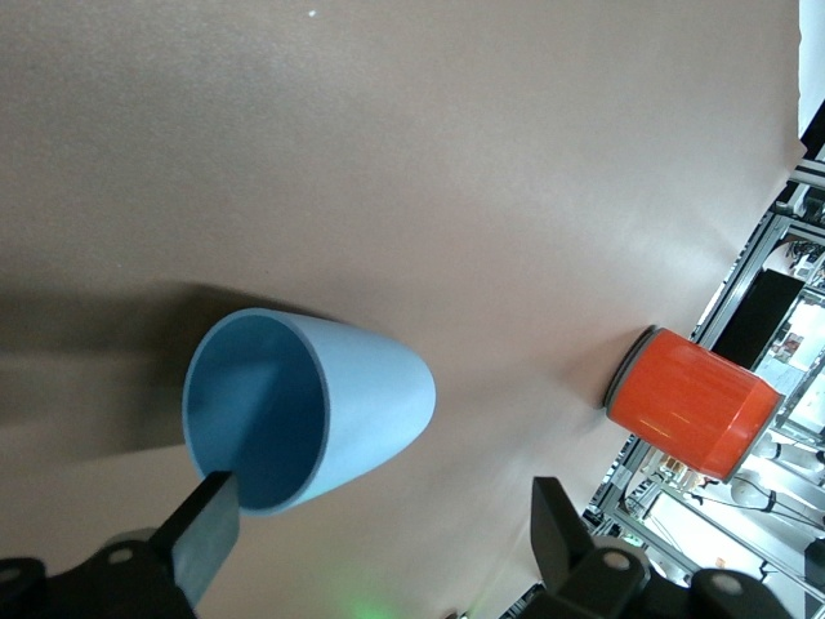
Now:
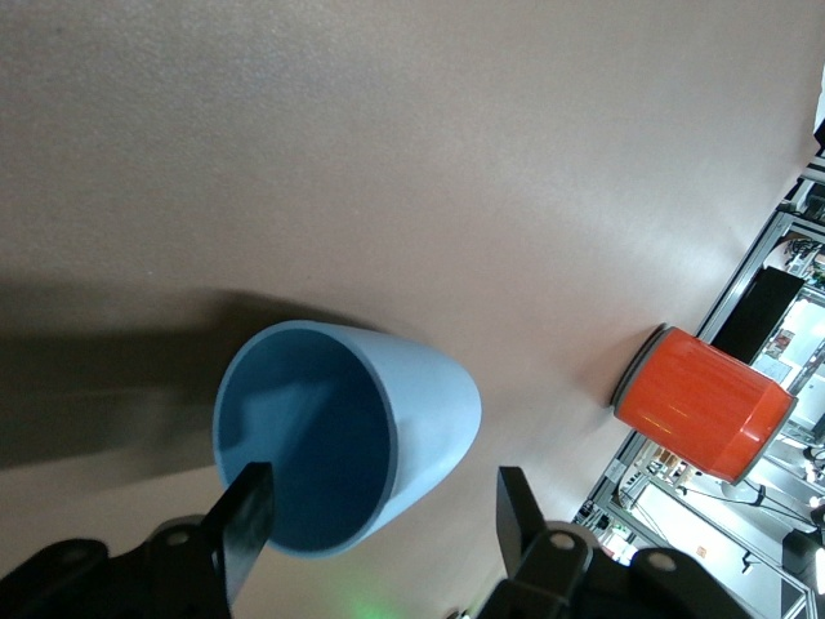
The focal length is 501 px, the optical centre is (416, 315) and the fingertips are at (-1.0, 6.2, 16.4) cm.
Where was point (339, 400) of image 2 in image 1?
[290, 380]
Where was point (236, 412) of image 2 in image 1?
[201, 391]
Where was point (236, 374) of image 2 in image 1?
[202, 357]
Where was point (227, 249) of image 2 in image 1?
[188, 245]
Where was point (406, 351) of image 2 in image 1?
[355, 339]
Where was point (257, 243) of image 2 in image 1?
[215, 240]
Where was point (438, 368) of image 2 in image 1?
[387, 356]
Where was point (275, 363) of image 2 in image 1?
[236, 346]
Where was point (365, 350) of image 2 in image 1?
[310, 336]
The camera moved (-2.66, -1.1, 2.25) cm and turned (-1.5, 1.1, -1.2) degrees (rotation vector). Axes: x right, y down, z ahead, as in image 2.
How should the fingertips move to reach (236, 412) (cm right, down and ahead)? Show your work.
In image 1: (201, 391)
Lens distortion: small
With the camera's turn undone = (201, 391) rotated by (1.5, -1.1, 1.2) degrees = (189, 374)
Parallax in x = 189 − 236 = -47 px
Pixels from centre = 189 − 416 = -227 px
Depth = (focal length × move right − pixels from centre × move ahead) ÷ parallax = (501 × (-2.66) − (-227) × 2.25) ÷ (-47) = (-1332.66 − (-510.75)) ÷ (-47) = -821.91 ÷ (-47) = 17.5 cm
Right of the camera = (x − centre x) × depth ÷ focal length = (236 − 416) × 17.5 ÷ 501 = -6.3 cm
Down from the camera = (y − centre y) × depth ÷ focal length = (412 − 315) × 17.5 ÷ 501 = 3.4 cm
From the fingertips = (right, down, depth) − fingertips = (-6.3, 3.4, 17.5) − (-1.0, 6.2, 16.4) = (-5.3, -2.8, 1.1) cm
Between the fingers? no
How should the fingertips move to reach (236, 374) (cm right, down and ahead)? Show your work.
In image 1: (202, 357)
Lens distortion: small
With the camera's turn undone = (202, 357) rotated by (1.5, -1.1, 1.2) degrees = (190, 339)
Parallax in x = 190 − 236 = -46 px
Pixels from centre = 190 − 416 = -226 px
Depth = (focal length × move right − pixels from centre × move ahead) ÷ parallax = (501 × (-2.66) − (-226) × 2.25) ÷ (-46) = (-1332.66 − (-508.5)) ÷ (-46) = -824.16 ÷ (-46) = 17.9 cm
Right of the camera = (x − centre x) × depth ÷ focal length = (236 − 416) × 17.9 ÷ 501 = -6.4 cm
Down from the camera = (y − centre y) × depth ÷ focal length = (374 − 315) × 17.9 ÷ 501 = 2.1 cm
From the fingertips = (right, down, depth) − fingertips = (-6.4, 2.1, 17.9) − (-1.0, 6.2, 16.4) = (-5.4, -4.1, 1.5) cm
Between the fingers? no
